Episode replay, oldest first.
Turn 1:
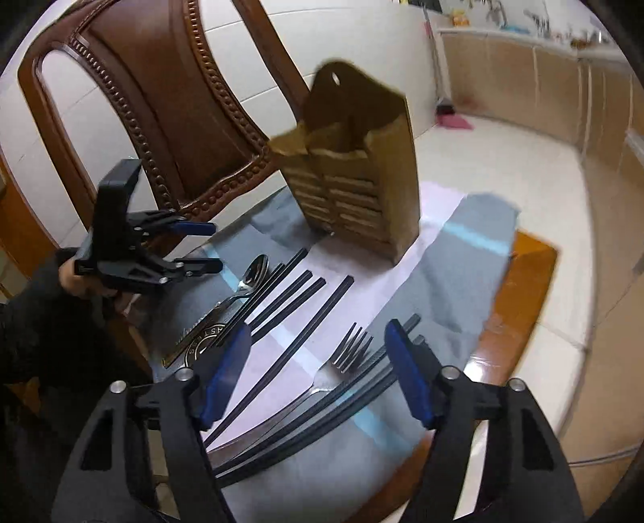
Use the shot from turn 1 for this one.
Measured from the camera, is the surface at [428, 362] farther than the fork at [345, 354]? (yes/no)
no

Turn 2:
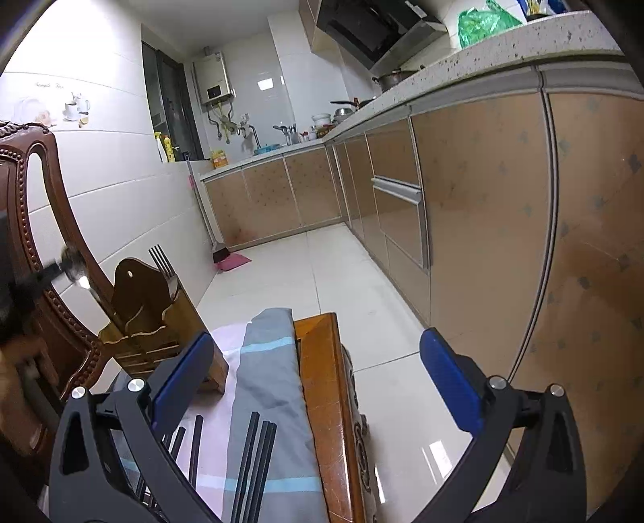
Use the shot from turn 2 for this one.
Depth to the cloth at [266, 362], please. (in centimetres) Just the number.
30.9

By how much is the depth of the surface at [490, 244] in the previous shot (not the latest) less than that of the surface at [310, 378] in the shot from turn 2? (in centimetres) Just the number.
7.1

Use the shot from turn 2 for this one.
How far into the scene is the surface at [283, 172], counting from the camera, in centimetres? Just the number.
203.5

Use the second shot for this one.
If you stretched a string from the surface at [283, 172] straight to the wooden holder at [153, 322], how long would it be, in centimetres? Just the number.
195.6

